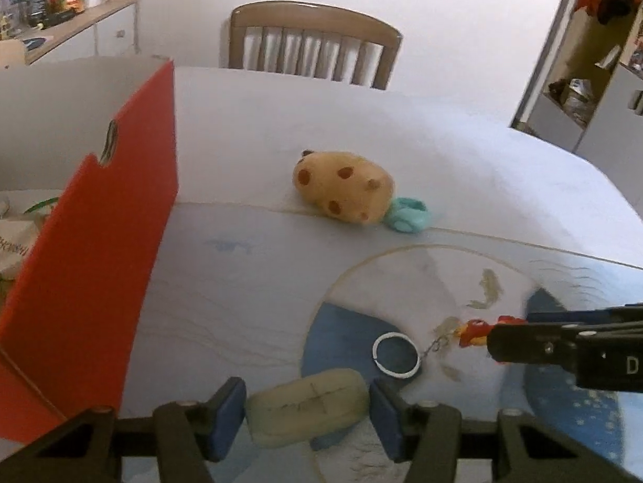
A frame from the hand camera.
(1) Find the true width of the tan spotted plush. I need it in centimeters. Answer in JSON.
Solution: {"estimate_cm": 4.9}
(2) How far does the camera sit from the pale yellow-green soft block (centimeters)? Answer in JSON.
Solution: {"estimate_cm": 14.3}
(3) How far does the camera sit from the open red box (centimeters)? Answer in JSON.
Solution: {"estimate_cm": 14.5}
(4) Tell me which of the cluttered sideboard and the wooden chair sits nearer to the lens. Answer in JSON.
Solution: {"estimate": "cluttered sideboard"}
